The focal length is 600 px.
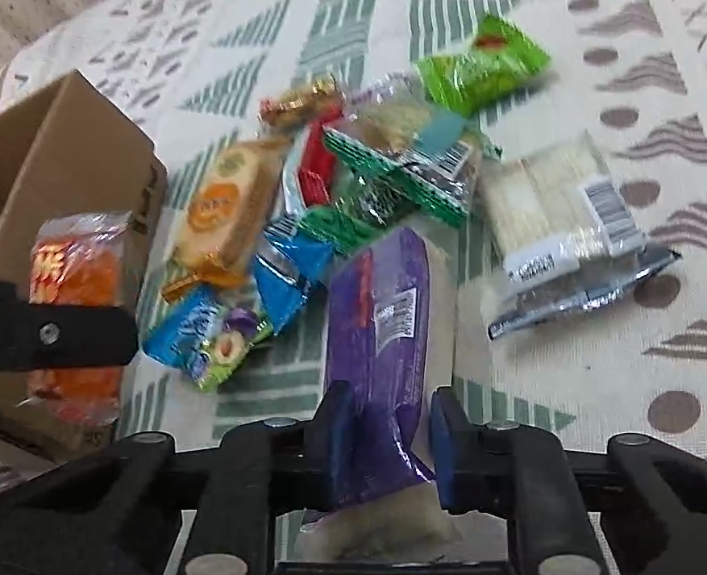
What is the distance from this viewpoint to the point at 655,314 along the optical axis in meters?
0.189

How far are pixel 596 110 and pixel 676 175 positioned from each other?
0.054m

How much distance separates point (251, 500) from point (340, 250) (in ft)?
0.550

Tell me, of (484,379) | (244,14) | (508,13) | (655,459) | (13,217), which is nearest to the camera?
(655,459)

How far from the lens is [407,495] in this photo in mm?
127

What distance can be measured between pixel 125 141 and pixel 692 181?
0.935 ft

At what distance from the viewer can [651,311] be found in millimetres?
190

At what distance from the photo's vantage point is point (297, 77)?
367mm

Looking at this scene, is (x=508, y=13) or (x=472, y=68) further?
(x=508, y=13)

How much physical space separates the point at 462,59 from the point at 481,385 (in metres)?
0.160

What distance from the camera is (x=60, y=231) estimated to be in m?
0.174

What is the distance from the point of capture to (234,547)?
0.063 m

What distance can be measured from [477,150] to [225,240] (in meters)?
0.124

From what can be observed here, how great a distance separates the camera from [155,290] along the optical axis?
1.032ft

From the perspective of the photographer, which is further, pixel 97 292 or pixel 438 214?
pixel 438 214

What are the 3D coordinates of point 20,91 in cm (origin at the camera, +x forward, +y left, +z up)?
(66.1, 43.5, 24.3)

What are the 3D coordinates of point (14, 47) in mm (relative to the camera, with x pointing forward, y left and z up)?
(838, 579, 389)

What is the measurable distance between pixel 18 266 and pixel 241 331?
10.6 cm

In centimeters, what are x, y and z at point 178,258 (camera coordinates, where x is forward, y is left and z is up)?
(28.3, 8.5, 1.3)

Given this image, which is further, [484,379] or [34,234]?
[34,234]

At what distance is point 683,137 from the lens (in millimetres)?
220

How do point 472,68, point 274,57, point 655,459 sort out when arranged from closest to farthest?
point 655,459 < point 472,68 < point 274,57

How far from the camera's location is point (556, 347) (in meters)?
0.201
